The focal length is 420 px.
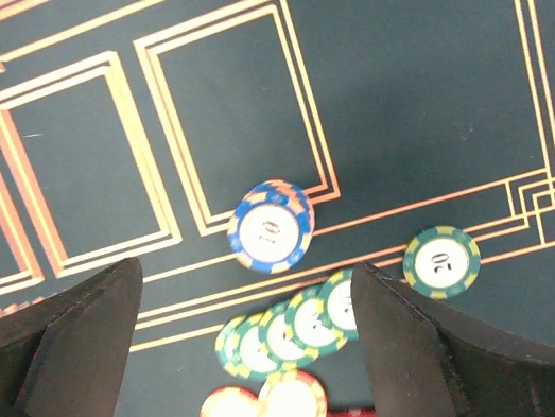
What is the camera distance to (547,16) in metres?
0.203

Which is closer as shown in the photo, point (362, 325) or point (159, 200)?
point (362, 325)

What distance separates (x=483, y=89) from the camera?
0.690 ft

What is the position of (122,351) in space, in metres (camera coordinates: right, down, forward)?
(-0.047, 0.044, 0.124)

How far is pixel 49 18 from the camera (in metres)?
0.211

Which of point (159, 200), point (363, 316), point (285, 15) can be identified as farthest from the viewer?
point (159, 200)

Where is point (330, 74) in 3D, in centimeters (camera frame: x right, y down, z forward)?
(2.6, -6.7, 21.2)

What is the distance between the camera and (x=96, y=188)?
22.8 centimetres

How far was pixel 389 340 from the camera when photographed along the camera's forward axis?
0.109m

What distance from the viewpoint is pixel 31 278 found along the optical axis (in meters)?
0.240

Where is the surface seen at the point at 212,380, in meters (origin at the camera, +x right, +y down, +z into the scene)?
(-0.039, 0.104, 0.249)

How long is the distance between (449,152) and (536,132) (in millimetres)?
42

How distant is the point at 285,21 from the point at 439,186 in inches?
4.49

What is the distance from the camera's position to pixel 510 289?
0.229 metres

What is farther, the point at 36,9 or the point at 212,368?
the point at 212,368

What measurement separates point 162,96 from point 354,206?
0.117 m

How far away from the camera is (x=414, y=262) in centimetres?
22.7

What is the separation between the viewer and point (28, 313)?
89 millimetres

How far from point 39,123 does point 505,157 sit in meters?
0.246

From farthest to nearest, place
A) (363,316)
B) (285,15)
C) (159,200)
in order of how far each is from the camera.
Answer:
1. (159,200)
2. (285,15)
3. (363,316)

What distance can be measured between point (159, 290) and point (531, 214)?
205 millimetres

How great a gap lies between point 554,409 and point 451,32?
194 mm
